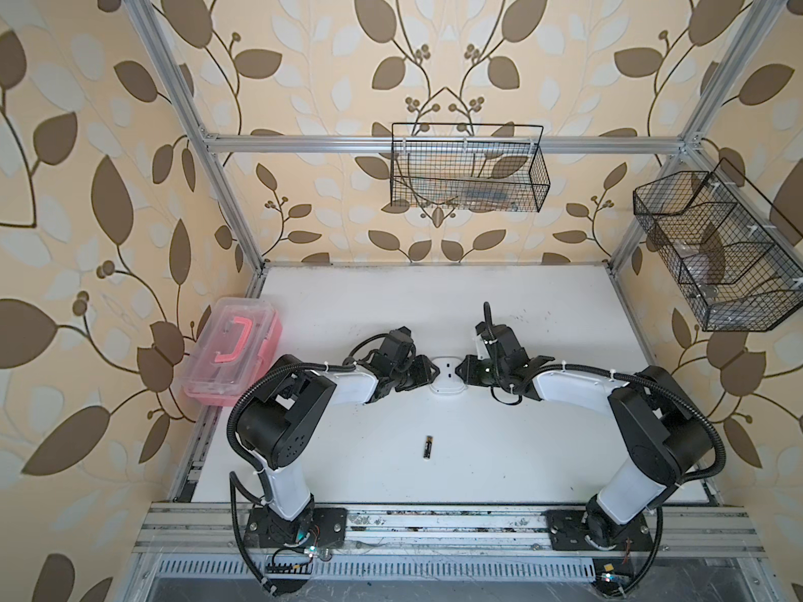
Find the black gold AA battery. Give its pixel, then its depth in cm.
(429, 445), 85.3 cm
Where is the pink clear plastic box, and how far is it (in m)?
(240, 337), 0.912 m
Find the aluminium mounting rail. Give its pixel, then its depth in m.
(164, 530), 0.762 m
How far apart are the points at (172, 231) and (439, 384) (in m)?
0.713
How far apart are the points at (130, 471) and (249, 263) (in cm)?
68.5
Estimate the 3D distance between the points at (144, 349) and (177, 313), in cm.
12.4
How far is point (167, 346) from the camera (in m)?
0.809
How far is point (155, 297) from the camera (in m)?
0.796
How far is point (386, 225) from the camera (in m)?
1.142
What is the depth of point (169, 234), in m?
0.846
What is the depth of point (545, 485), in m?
0.815
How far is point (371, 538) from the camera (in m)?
0.747
